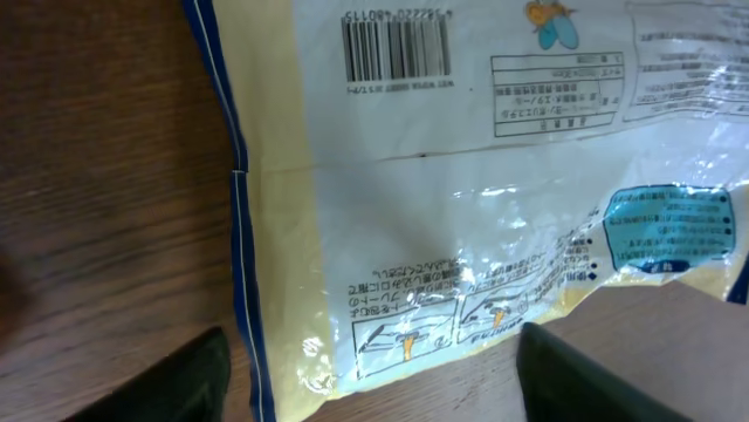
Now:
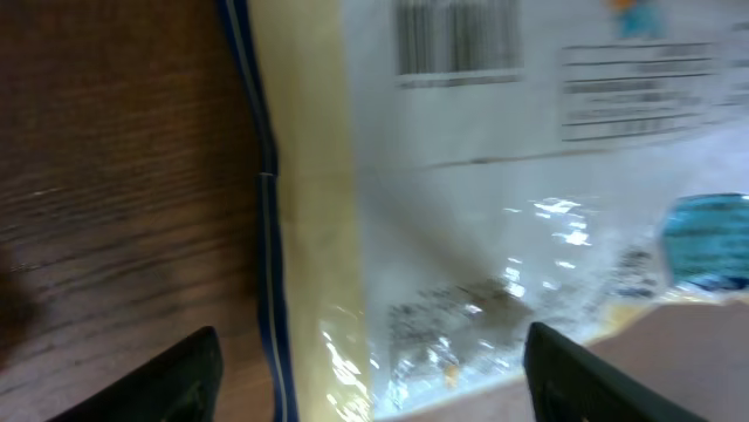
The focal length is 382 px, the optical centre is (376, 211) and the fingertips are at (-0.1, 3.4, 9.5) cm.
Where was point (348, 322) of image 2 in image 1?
[311, 301]
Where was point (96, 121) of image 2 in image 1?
[84, 127]
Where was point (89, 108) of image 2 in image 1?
[77, 115]
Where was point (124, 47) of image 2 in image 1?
[108, 62]
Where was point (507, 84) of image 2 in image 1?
[443, 88]
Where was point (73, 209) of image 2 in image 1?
[63, 206]
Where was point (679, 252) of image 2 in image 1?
[621, 238]
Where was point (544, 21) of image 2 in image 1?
[475, 33]
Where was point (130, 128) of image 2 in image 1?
[115, 133]
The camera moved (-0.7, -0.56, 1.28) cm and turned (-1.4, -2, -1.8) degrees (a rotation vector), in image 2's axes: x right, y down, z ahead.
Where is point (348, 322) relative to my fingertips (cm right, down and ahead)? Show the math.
Match in image 1: (311, 301)
Lens distortion: small
Corrected for the turn = (311, 301) rotated by (1.4, 2, 1.8) degrees = (322, 289)
Shift in y = 289 − 322 = -33 px
Pixels from centre = 289 − 211 = 78 px
Depth = (focal length × move down − pixels from centre × move ahead) ÷ shift = (382 × (-0.56) − 78 × 1.28) ÷ (-33) = (-213.92 − 99.84) ÷ (-33) = -313.76 ÷ (-33) = 9.5 cm
Right of the camera = (x − centre x) × depth ÷ focal length = (348 − 376) × 9.5 ÷ 382 = -0.7 cm
Down from the camera = (y − centre y) × depth ÷ focal length = (322 − 211) × 9.5 ÷ 382 = 2.8 cm
From the fingertips = (right, down, depth) − fingertips = (-0.7, 2.8, 9.5) − (-0.1, 3.4, 9.5) = (-0.6, -0.6, 0.0) cm
Between the fingers? yes
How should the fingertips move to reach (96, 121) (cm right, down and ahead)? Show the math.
Match in image 1: (84, 127)
Lens distortion: small
Corrected for the turn = (84, 127) rotated by (1.4, 2, 1.8) degrees = (106, 111)
Shift in x = 106 − 96 = 10 px
Pixels from centre = 106 − 376 = -270 px
Depth = (focal length × move right − pixels from centre × move ahead) ÷ shift = (382 × (-0.7) − (-270) × 1.28) ÷ 10 = (-267.4 − (-345.6)) ÷ 10 = 78.2 ÷ 10 = 7.8 cm
Right of the camera = (x − centre x) × depth ÷ focal length = (96 − 376) × 7.8 ÷ 382 = -5.7 cm
Down from the camera = (y − centre y) × depth ÷ focal length = (121 − 211) × 7.8 ÷ 382 = -1.8 cm
From the fingertips = (right, down, depth) − fingertips = (-5.7, -1.8, 7.8) − (-0.1, 3.4, 9.5) = (-5.6, -5.2, -1.7) cm
Between the fingers? no
